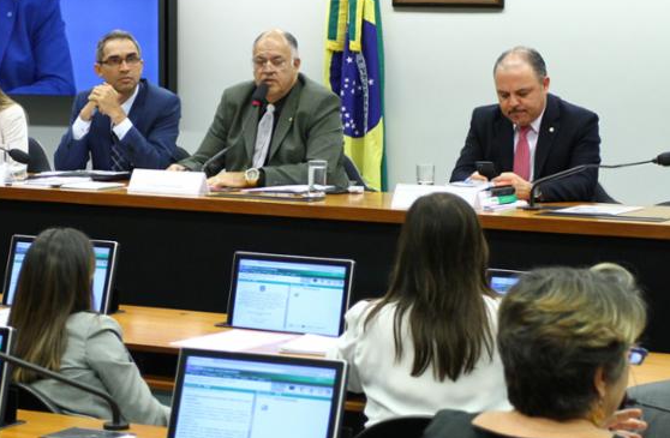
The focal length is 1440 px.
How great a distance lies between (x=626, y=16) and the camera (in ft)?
24.3

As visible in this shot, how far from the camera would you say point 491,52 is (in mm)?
7667

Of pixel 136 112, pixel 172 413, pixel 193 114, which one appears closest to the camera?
pixel 172 413

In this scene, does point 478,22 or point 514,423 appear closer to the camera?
point 514,423

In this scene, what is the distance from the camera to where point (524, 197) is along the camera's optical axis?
218 inches

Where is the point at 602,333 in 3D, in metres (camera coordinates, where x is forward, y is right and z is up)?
(2.12, 0.39, -0.17)

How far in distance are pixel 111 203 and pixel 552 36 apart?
279 cm

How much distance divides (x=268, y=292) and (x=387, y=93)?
3.41 metres

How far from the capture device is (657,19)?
24.2 ft

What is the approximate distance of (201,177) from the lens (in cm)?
579

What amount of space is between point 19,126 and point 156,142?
2.14 ft

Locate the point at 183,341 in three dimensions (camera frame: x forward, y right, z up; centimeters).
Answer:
(458, -48, -39)

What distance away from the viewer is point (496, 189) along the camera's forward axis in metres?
5.38

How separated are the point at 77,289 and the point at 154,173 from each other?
2.18 meters

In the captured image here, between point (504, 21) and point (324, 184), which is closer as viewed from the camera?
point (324, 184)

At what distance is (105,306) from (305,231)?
961 millimetres

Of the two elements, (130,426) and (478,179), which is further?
(478,179)

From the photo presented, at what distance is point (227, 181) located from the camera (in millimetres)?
6053

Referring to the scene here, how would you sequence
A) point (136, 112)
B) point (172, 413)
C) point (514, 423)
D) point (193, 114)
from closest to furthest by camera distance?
point (514, 423)
point (172, 413)
point (136, 112)
point (193, 114)

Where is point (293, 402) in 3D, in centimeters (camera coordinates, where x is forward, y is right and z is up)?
(301, -9, -38)

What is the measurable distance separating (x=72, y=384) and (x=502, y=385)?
0.98 m

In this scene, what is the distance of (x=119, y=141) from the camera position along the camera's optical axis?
6544 millimetres

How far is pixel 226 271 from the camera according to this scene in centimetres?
573
